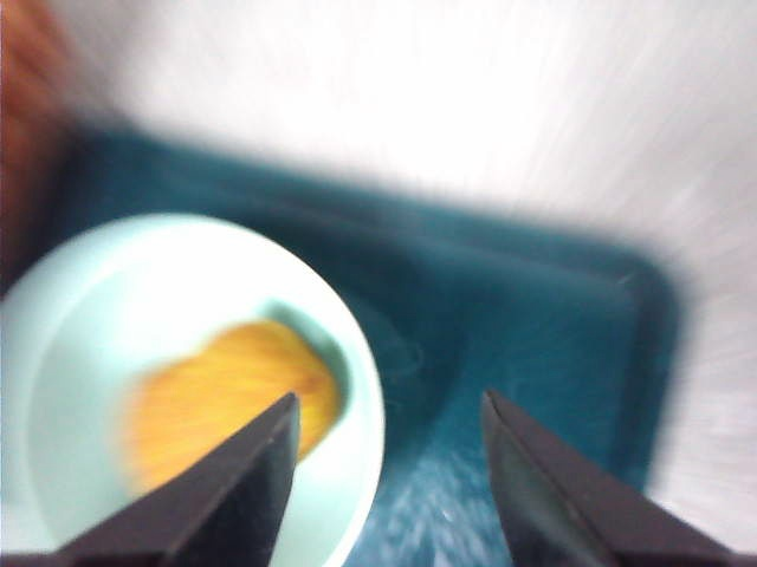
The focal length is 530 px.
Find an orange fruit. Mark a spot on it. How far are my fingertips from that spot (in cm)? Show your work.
Where the fingertips would meet: pixel (392, 409), depth ≈ 12.3 cm
Orange fruit: pixel (225, 396), depth ≈ 16.7 cm
Forward = object depth − fingertip depth = 16.7 − 12.3 = 4.4 cm
Right of the fingertips ≈ -5.2 cm
Down from the fingertips ≈ 0.6 cm
Distance = √(forward² + right² + down²) = √(4.4² + (-5.2)² + 0.6²) = 6.8 cm
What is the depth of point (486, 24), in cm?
22.0
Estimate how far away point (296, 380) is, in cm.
16.9
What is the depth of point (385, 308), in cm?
20.8
